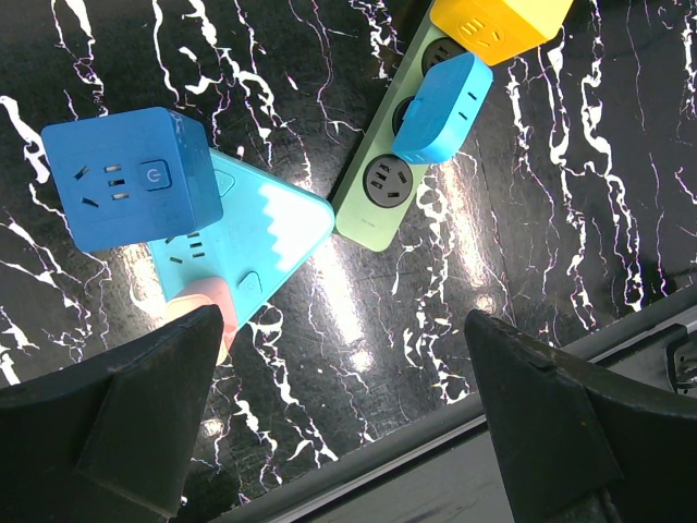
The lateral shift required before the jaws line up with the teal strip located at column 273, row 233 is 1.8 inches to the left.
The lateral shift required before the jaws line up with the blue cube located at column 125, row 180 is 4.0 inches to the left.
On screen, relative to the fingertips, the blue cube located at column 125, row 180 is higher.
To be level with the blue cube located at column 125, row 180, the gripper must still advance 2.9 inches.
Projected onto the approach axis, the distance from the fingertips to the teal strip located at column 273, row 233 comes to 4.1 inches.
